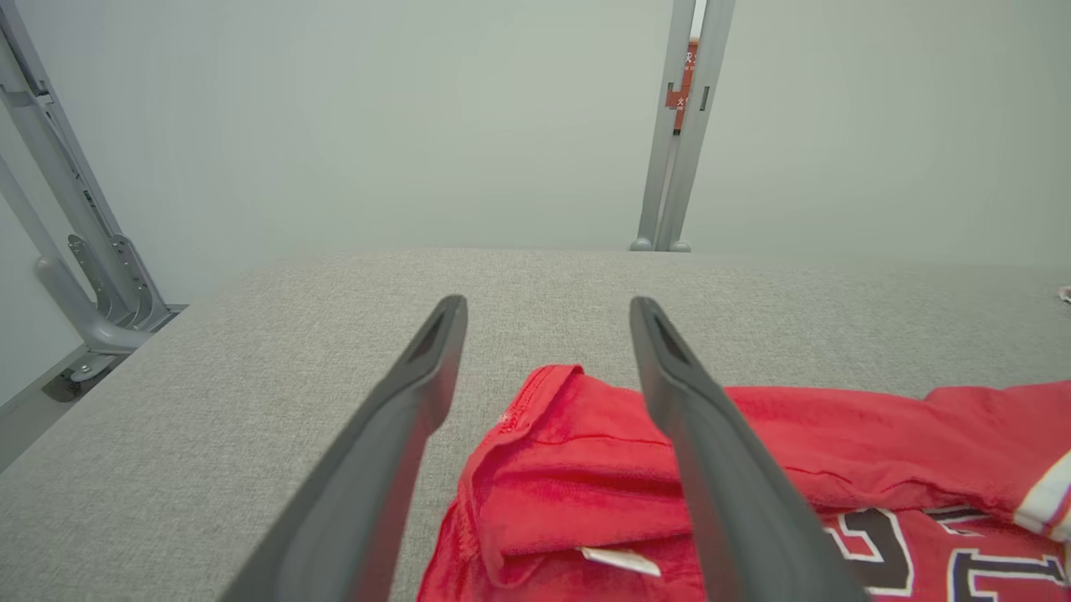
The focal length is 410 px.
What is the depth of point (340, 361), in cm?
28.5
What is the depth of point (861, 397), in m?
0.227
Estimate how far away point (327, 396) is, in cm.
25.9
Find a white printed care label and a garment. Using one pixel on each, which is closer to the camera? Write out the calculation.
White printed care label: at (619, 558), depth ≈ 15.2 cm
Garment: at (887, 456), depth ≈ 19.7 cm
Depths: 15.2 < 19.7
Closer to the camera: white printed care label
